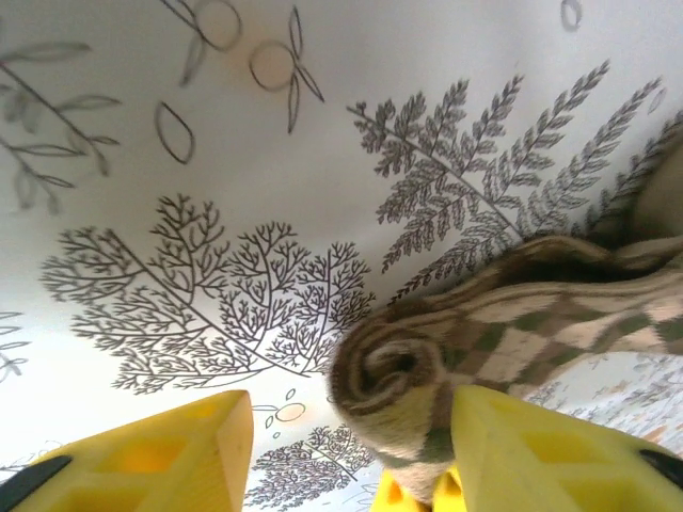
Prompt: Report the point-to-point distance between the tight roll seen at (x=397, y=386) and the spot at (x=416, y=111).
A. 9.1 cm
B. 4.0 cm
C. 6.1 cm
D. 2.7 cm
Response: C

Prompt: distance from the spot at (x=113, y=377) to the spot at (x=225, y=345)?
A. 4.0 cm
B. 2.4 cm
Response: B

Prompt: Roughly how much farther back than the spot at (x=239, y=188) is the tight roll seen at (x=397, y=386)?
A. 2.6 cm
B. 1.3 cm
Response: A

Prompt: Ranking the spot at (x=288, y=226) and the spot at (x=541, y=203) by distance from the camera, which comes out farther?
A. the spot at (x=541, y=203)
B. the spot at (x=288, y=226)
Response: A

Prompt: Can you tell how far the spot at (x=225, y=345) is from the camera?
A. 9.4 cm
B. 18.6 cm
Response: A

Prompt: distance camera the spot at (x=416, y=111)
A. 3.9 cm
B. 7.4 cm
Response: B

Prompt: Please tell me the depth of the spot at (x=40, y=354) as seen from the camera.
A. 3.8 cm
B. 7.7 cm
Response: B

